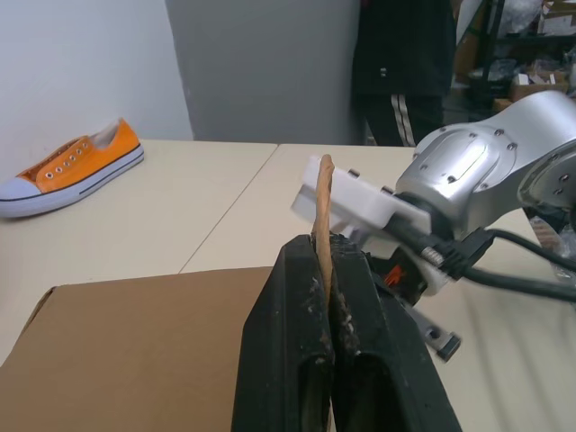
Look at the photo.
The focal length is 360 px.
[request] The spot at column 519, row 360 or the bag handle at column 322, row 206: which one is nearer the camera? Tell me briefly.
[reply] the bag handle at column 322, row 206
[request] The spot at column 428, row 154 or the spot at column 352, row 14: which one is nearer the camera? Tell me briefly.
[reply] the spot at column 428, row 154
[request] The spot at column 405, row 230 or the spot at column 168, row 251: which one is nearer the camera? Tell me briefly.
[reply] the spot at column 405, row 230
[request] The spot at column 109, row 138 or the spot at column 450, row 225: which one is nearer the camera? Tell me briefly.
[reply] the spot at column 450, row 225
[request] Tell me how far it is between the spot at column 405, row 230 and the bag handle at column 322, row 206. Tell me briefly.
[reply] 7.7cm or so.
